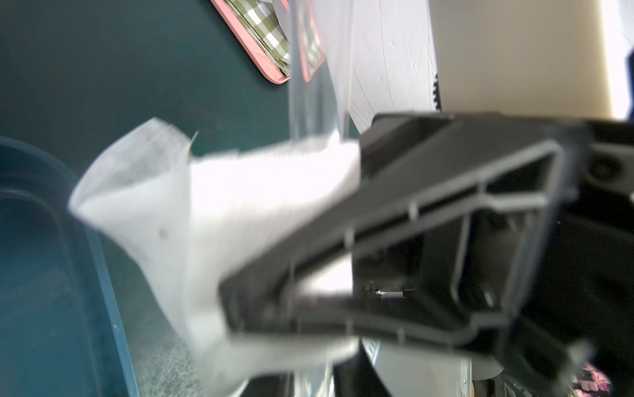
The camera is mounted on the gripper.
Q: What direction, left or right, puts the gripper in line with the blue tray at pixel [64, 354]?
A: Left.
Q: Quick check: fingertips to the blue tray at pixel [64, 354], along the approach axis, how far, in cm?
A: Roughly 3.8 cm.
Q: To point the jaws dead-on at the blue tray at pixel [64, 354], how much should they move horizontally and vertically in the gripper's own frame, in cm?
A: Left 19.3 cm and down 9.6 cm.
